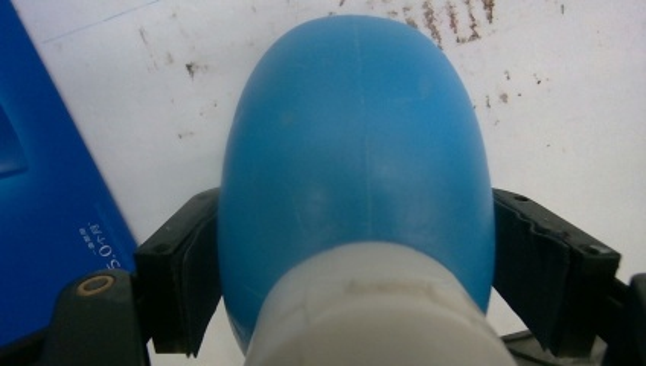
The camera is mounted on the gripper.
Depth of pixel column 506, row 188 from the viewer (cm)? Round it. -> ~23 centimetres
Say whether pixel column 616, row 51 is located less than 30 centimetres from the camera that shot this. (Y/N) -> Y
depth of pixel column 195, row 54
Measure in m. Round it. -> ~0.20 metres
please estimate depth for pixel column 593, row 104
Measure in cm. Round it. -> ~21 centimetres
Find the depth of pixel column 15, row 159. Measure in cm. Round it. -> ~16 centimetres
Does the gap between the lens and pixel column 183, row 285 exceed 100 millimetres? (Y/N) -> N
